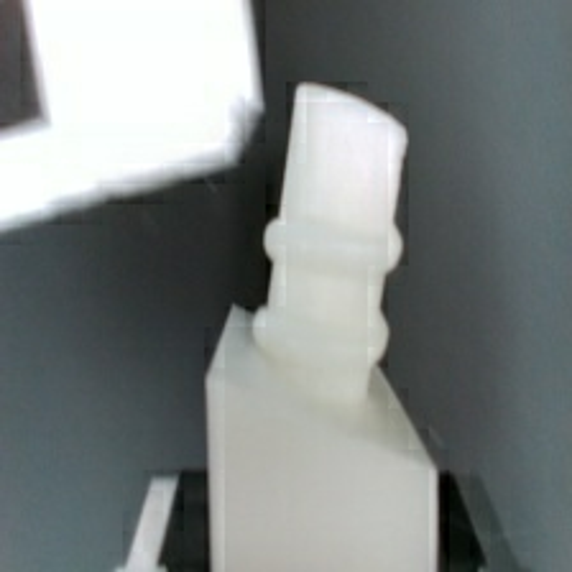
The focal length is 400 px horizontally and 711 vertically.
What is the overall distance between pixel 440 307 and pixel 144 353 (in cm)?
7.4

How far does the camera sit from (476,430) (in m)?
0.102

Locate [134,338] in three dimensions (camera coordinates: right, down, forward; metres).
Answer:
(-0.039, 0.008, 0.101)

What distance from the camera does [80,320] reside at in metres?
0.101

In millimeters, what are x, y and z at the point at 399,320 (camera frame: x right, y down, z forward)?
(27, 5, 100)

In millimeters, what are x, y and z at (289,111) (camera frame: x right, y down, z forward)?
(0, -23, 98)

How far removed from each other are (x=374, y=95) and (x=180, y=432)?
0.221 feet

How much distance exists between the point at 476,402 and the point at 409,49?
0.052 metres

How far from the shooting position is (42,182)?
0.098 meters

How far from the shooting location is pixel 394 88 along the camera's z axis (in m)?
0.098

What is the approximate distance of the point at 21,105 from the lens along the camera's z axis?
0.097 m

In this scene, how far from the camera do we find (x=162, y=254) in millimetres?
100

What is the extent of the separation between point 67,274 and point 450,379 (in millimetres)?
96

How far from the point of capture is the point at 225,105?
0.097 m

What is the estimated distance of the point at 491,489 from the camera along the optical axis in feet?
0.338

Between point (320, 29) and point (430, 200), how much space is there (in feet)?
0.116

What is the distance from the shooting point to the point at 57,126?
9.8 cm
